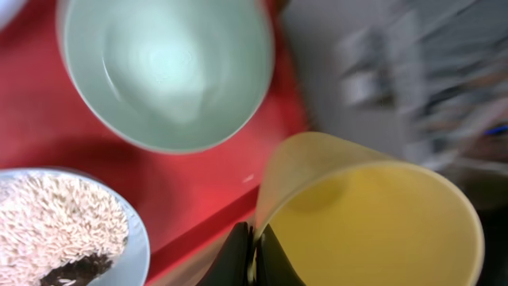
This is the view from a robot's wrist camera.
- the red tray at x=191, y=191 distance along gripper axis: 4.2 in.
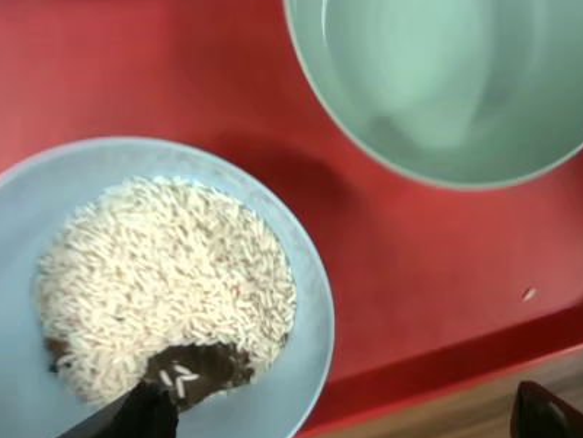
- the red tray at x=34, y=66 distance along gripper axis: 4.1 in.
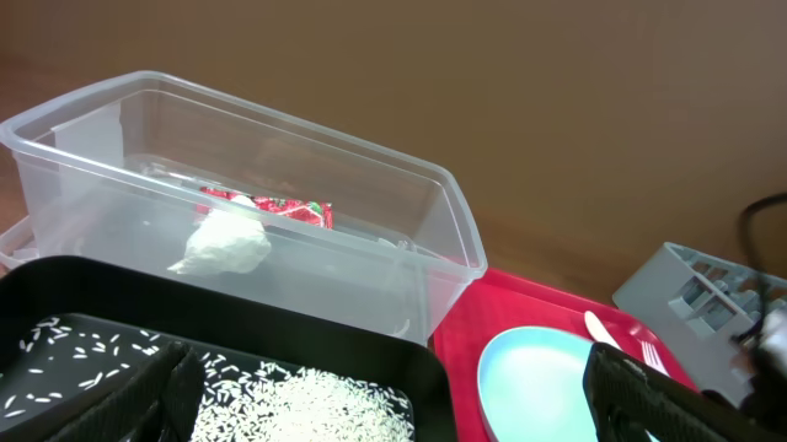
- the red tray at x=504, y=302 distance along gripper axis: 11.3 in.
